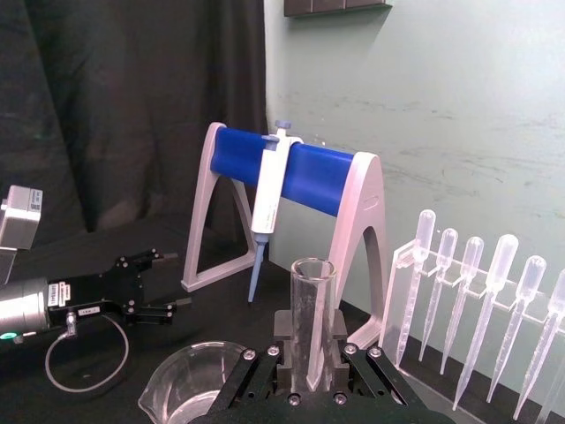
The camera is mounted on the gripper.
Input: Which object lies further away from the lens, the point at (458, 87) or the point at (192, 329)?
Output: The point at (458, 87)
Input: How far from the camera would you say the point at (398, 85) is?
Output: Roughly 27.9 in
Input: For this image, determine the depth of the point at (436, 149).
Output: Roughly 27.4 in
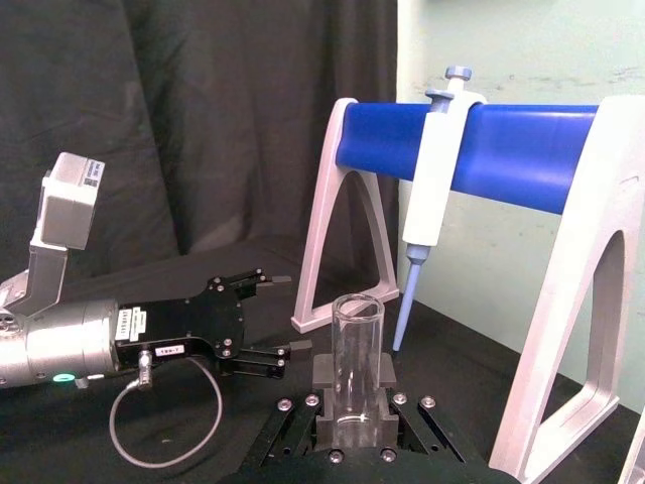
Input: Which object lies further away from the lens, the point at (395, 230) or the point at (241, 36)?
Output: The point at (395, 230)
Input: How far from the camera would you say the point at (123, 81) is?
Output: Roughly 23.7 in
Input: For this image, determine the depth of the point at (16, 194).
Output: Roughly 22.8 in
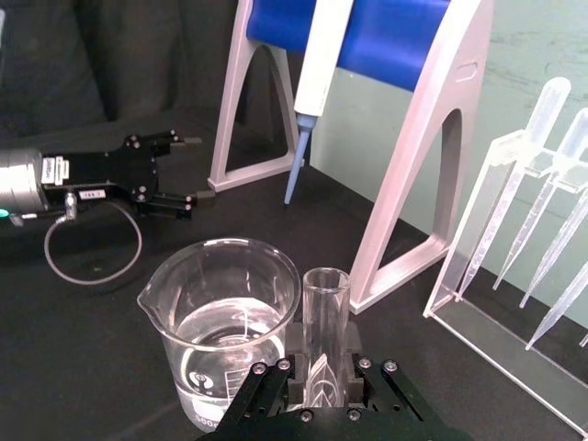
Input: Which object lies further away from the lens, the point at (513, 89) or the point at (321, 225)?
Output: The point at (513, 89)
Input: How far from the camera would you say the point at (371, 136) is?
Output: Roughly 35.9 in
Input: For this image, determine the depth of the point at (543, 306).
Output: Roughly 14.9 in
